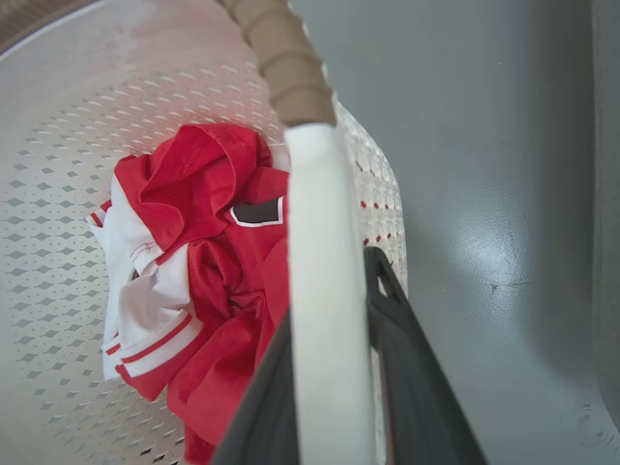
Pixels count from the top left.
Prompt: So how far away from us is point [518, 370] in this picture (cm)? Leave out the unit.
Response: 30.5

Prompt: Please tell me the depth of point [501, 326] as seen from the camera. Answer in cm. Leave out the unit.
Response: 31.5

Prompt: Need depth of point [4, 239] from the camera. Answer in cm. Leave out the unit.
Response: 21.2

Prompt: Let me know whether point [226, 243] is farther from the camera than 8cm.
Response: Yes

